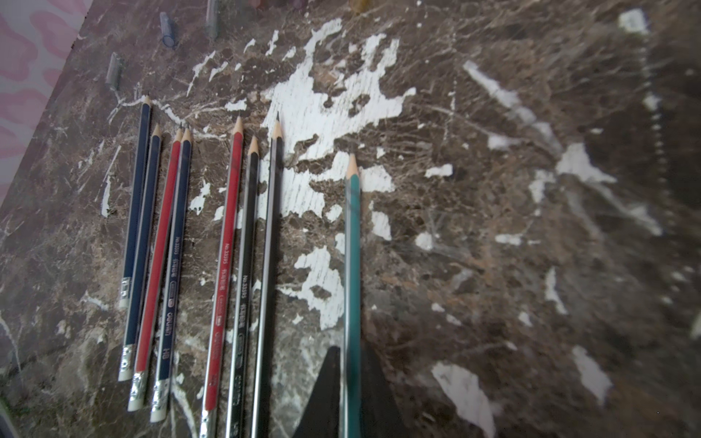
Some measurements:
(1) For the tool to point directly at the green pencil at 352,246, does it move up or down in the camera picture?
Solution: up
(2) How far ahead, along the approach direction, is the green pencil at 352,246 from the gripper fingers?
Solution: 3.5 cm
